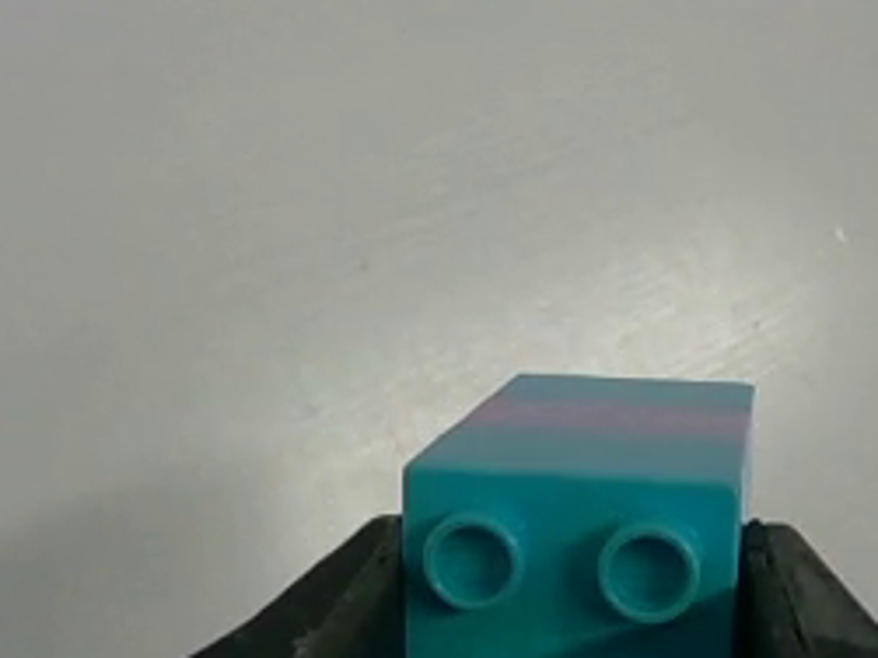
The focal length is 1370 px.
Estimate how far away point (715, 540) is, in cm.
12.2
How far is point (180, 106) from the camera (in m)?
0.416
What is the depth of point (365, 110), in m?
0.437
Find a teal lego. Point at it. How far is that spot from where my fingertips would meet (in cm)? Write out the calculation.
Where the fingertips would meet: pixel (574, 547), depth ≈ 14.9 cm
Teal lego: pixel (575, 516), depth ≈ 12.2 cm
Ahead = object depth − fingertip depth = 12.2 − 14.9 = -2.7 cm
Right of the fingertips ≈ 0.1 cm
Down from the fingertips ≈ -0.6 cm
Distance = √(ahead² + right² + down²) = √((-2.7)² + 0.1² + (-0.6)²) = 2.8 cm
